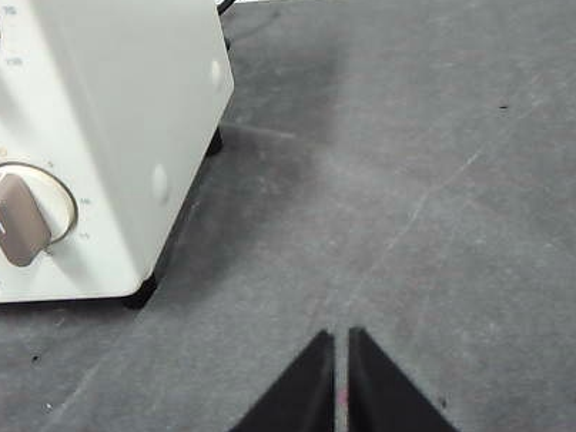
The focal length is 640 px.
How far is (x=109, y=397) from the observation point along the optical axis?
27.8cm

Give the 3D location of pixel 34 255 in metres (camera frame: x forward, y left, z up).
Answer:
(0.256, 0.096, -0.015)

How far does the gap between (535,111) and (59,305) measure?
311 millimetres

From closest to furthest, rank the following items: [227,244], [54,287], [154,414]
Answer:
[154,414] → [54,287] → [227,244]

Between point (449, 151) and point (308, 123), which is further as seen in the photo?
point (308, 123)

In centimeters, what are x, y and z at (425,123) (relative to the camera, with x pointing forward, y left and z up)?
(42.5, -9.2, 6.2)

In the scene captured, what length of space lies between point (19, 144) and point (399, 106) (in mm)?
279

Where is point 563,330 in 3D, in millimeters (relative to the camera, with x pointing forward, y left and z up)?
(264, -115, -48)

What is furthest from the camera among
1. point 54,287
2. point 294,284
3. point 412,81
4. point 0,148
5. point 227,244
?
point 412,81

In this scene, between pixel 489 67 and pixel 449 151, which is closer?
pixel 449 151

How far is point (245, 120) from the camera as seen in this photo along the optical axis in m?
0.469

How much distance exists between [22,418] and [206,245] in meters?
0.120

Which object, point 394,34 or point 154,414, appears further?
point 394,34

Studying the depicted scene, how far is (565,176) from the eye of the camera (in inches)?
13.86

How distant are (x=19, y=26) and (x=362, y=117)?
0.887ft

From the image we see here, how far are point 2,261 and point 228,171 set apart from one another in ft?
0.529

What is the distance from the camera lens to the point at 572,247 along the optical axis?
0.304 m

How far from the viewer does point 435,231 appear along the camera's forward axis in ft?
1.085

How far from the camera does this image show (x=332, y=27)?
23.64 inches

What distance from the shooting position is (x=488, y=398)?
24.3 centimetres

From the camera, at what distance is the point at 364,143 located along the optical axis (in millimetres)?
416

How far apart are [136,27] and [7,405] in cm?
17.0

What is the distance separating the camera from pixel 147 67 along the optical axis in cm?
29.6
